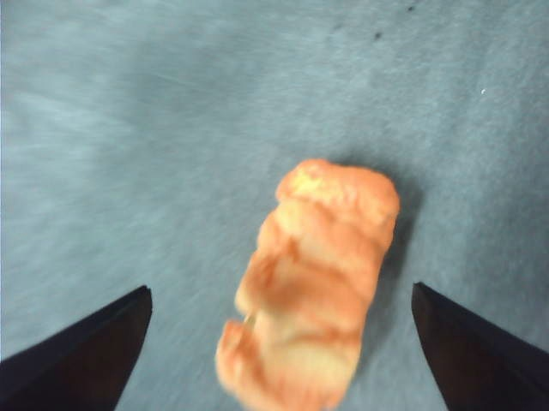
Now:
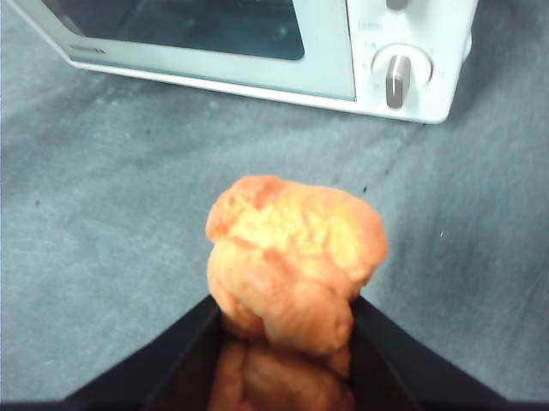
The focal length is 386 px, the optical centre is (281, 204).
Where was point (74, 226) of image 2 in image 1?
[3, 103]
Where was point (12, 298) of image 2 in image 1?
out of view
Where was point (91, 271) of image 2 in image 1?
[24, 157]
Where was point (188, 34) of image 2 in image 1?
out of view
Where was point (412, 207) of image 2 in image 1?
[442, 56]
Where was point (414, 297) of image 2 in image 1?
[437, 179]
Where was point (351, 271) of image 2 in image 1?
moved
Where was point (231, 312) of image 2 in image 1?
moved
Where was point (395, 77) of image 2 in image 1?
out of view
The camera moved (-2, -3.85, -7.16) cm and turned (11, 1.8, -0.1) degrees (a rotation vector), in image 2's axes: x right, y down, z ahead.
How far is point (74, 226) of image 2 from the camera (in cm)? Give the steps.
Match in image 1: (3, 103)
Lens distortion: small
With the camera's turn undone = (3, 103) rotated by (-11, -1.8, 0.1) degrees = (-7, 177)
Disparity in x = -7 - 74 = -81 px
Pixels from centre = -7 - 281 = -288 px
Depth = (focal length × move right - pixels from centre × move ahead) / disparity = (386 × (-2) - (-288) × (-7.16)) / (-81) = (-772 - 2062.08) / (-81) = -2834.08 / (-81) = 35.0 cm
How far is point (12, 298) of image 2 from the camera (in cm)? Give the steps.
Match in image 1: out of view, so can't triangulate
Depth ≈ 33.1 cm
